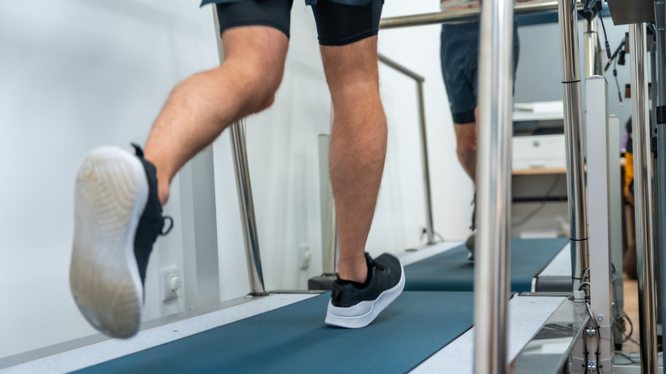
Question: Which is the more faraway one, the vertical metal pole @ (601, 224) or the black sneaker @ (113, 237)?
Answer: The vertical metal pole.

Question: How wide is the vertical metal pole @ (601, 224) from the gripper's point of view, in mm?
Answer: 48 mm.

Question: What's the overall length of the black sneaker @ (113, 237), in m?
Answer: 0.300 m.

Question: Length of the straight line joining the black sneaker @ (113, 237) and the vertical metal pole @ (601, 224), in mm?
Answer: 1226 mm.

